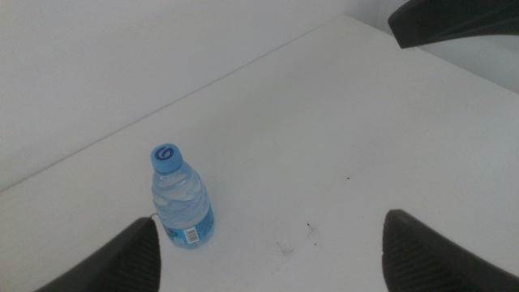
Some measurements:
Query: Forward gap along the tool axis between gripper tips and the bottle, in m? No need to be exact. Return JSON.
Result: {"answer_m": 0.26}
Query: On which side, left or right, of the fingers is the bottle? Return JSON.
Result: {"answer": "left"}
